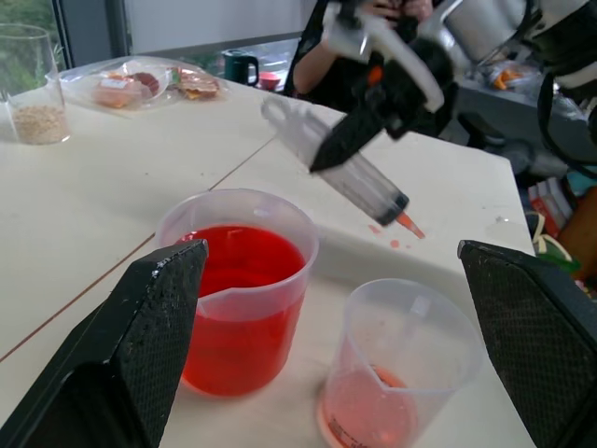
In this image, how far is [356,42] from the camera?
25.2 centimetres

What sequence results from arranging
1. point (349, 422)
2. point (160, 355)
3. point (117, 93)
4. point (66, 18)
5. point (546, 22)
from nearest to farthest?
point (160, 355) → point (349, 422) → point (546, 22) → point (117, 93) → point (66, 18)

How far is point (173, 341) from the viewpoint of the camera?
0.075 m

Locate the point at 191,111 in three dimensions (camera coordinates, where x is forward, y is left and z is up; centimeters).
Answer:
(59.9, 17.1, 18.7)

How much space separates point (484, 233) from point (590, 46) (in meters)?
0.235

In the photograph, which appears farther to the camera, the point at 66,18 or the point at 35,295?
the point at 66,18

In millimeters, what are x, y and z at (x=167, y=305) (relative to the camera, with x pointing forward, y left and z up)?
(73, 26, -16)

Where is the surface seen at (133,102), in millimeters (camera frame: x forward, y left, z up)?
(553, 246, 188)

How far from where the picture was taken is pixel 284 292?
0.195 m

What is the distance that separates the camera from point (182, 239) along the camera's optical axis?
0.743ft

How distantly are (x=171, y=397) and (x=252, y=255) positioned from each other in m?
0.177

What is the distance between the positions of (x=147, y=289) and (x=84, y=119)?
21.61 inches

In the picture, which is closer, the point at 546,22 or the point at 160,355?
the point at 160,355

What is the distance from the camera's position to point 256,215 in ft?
0.815

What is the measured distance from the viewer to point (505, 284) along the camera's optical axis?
78mm

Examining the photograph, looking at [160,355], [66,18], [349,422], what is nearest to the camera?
[160,355]

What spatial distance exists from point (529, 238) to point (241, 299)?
420 mm

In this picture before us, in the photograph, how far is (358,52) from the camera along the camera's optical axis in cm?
25.6

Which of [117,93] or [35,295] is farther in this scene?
[117,93]

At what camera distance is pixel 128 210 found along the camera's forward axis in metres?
0.368

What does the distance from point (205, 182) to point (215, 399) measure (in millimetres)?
264

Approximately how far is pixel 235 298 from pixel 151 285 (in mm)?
115

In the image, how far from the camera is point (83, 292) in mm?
280
